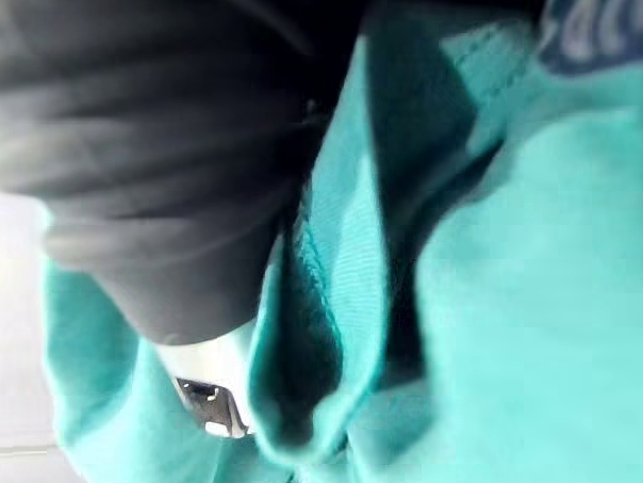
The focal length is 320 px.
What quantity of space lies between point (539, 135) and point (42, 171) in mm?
109

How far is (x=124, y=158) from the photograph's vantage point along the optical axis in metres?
0.08

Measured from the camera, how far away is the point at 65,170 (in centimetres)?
8.2

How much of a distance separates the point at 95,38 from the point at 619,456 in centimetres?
12.4

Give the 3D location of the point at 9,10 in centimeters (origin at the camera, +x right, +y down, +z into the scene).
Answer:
(-6.7, -5.0, 6.7)

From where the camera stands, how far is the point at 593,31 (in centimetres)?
4.5

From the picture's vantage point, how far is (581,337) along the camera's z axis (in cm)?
4.6

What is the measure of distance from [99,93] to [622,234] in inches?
4.00

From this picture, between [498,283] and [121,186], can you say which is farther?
[121,186]

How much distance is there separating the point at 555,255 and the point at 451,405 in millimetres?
30

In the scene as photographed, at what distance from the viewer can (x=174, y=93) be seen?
0.08 m

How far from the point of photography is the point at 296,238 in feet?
0.21

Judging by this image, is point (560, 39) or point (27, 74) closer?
point (560, 39)

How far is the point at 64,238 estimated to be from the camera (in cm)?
10.1

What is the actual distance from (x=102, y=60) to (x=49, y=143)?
0.084 ft

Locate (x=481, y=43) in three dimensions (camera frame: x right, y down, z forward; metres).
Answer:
(0.026, -0.032, 0.054)

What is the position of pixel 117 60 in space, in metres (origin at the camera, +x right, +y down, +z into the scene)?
(-0.046, -0.041, 0.073)

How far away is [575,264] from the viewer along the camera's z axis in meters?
0.05

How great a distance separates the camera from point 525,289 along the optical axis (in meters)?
0.04

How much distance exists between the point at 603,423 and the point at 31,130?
12.7 cm

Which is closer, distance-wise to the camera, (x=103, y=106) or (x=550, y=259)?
(x=550, y=259)
